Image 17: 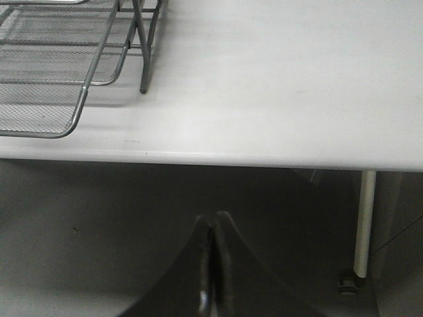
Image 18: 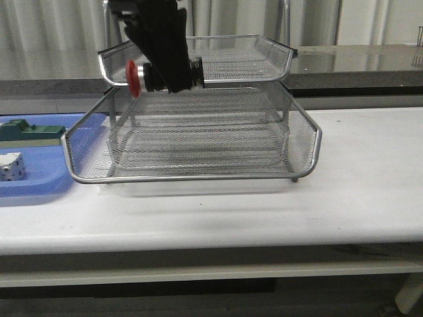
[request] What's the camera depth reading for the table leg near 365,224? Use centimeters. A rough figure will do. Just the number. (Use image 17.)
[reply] 92
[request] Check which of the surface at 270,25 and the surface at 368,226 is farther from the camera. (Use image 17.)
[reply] surface at 368,226
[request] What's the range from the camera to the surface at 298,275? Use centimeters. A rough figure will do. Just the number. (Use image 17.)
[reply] 106
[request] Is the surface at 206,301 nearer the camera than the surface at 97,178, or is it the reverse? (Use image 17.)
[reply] surface at 206,301
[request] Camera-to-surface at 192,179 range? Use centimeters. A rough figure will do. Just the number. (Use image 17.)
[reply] 117
